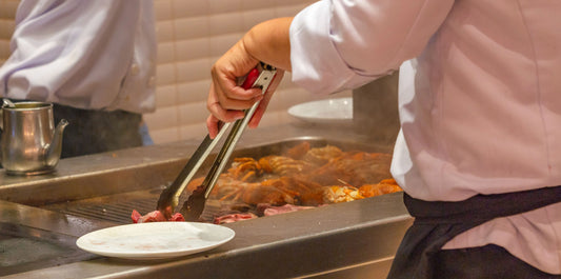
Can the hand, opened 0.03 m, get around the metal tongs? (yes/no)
no

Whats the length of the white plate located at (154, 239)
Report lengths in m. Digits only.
0.22

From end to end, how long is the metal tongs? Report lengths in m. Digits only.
0.29

